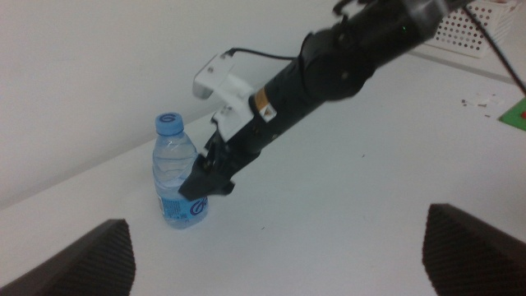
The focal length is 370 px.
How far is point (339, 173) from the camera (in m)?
0.608
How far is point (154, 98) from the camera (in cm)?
70.0
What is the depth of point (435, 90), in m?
0.804
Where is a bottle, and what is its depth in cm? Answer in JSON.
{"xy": [174, 150], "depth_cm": 45.0}
